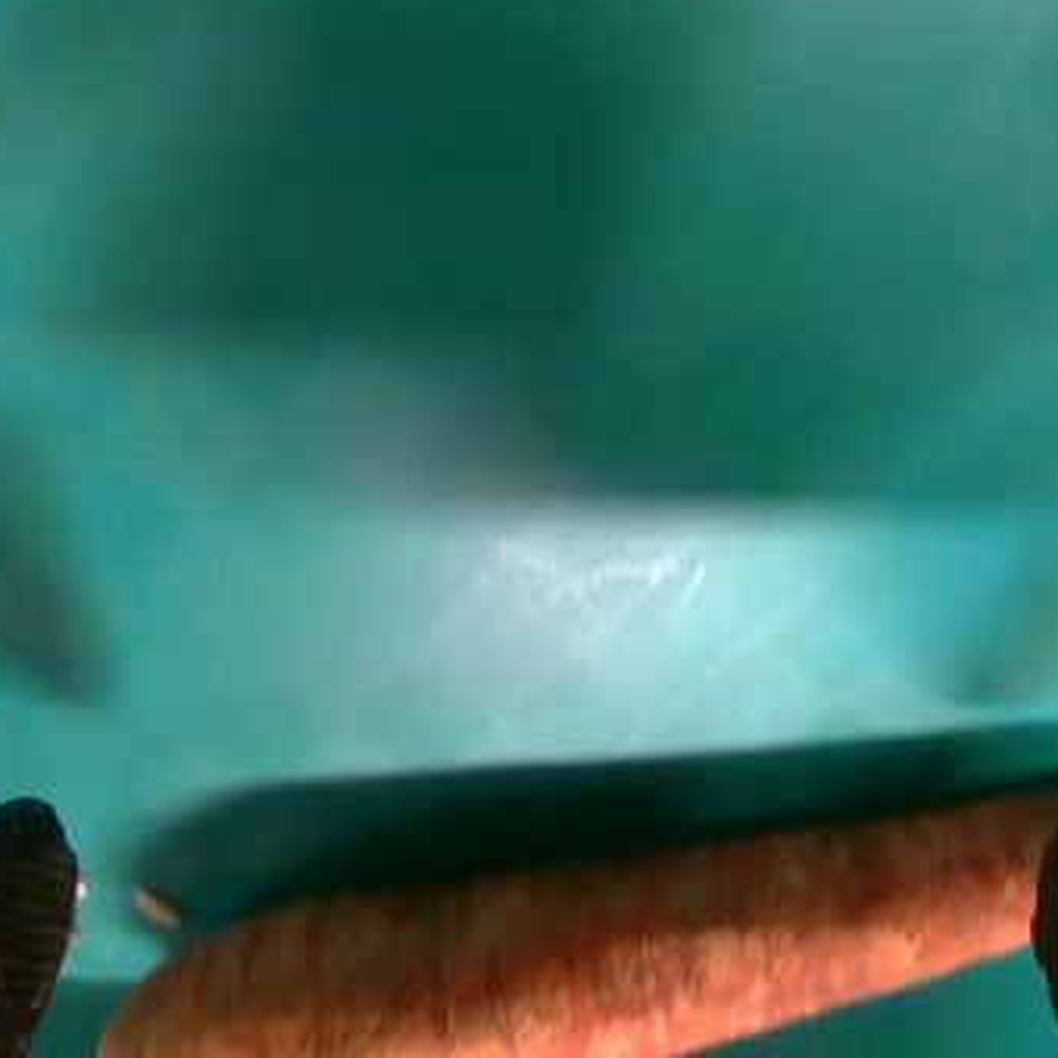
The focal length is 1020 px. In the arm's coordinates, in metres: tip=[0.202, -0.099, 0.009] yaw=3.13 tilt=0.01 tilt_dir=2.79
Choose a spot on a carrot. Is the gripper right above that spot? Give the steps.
Carrot: at (656, 953)
Where the gripper would land: (548, 741)
Gap right in the picture ≈ 0.011 m
Gap up in the picture ≈ -0.014 m
Picture right, in the arm's axes = (cos(yaw), sin(yaw)) = (cos(3.13), sin(3.13)) = (-1.000, 0.012)
Picture up, in the arm's axes = (-sin(yaw), cos(yaw)) = (-0.012, -1.000)
Move = gap right × picture right + gap up × picture up = 0.011 × (-1.000, 0.012) + (-0.014) × (-0.012, -1.000) = (-0.011, 0.014) m
Goal = tip + move = (0.202, -0.099) + (-0.011, 0.014) = (0.191, -0.085) m
Length of the move = √((-0.011)² + 0.014²) = 0.018 m
Lined up (within 0.02 m)? 0.018 < 0.02, so yes
